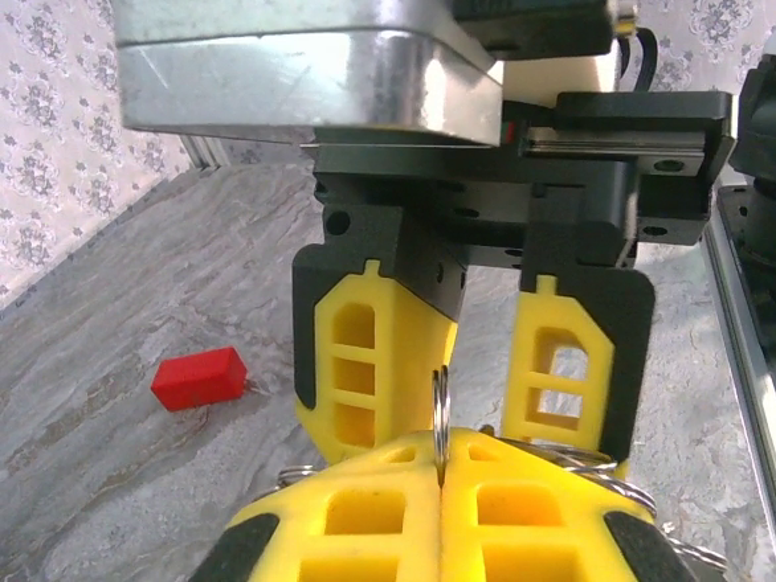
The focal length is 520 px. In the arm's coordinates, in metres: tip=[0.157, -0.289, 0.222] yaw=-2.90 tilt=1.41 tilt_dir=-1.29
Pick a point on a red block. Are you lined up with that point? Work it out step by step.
Red block: at (207, 377)
Going straight down, the gripper lands at: (437, 460)
Gap right in the image ≈ -0.209 m
Gap up in the image ≈ 0.209 m
Image right, in the arm's axes = (cos(yaw), sin(yaw)) = (cos(-2.90), sin(-2.90)) = (-0.971, -0.239)
Image up, in the arm's axes = (-sin(yaw), cos(yaw)) = (0.239, -0.971)
Move = gap right × image right + gap up × image up = -0.209 × (-0.971, -0.239) + 0.209 × (0.239, -0.971) = (0.253, -0.153) m
New position = tip + move = (0.157, -0.289) + (0.253, -0.153) = (0.410, -0.442) m
Length of the move = √(0.253² + (-0.153)²) = 0.296 m
Lined up (within 0.02 m)? 0.296 ≥ 0.02, so no
